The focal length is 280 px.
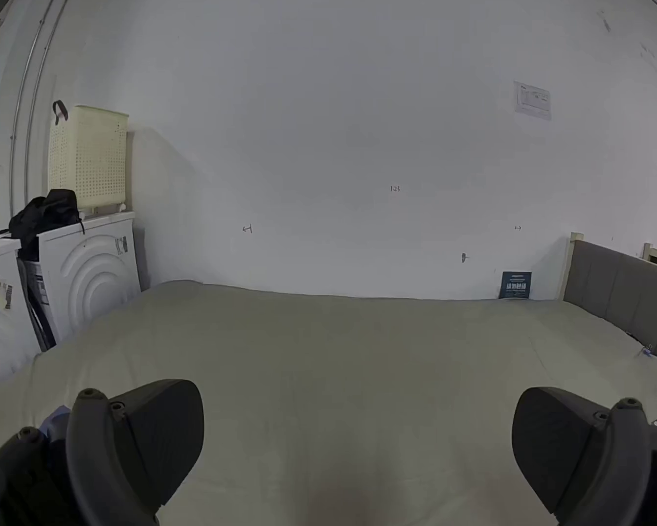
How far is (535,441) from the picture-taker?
0.192ft

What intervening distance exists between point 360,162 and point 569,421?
3.734 ft

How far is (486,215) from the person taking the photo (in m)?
1.084

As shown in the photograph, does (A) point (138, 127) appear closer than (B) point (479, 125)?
No

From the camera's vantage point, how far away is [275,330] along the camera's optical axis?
85.5 cm

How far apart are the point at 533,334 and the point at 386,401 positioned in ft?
1.988

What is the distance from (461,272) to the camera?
115.7cm

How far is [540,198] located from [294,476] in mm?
1407

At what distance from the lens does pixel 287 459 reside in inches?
15.69

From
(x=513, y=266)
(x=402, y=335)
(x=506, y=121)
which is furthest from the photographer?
(x=513, y=266)

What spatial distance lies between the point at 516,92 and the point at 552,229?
692mm

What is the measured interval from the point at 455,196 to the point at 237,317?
994 millimetres

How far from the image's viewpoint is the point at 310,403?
0.540 metres

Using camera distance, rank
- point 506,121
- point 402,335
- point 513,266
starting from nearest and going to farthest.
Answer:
point 402,335, point 506,121, point 513,266

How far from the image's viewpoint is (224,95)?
1.062 metres

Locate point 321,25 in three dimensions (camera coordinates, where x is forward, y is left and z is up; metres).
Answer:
(0.936, 0.064, 1.046)

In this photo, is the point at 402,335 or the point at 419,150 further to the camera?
the point at 419,150

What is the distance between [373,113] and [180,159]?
0.911 m

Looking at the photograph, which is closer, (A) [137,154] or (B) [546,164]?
(B) [546,164]

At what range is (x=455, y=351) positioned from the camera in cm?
71.9

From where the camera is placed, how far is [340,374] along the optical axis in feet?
2.100

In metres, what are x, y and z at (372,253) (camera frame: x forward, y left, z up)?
(1.176, -0.188, 0.039)

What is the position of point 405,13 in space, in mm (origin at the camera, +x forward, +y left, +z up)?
(880, -311, 1129)
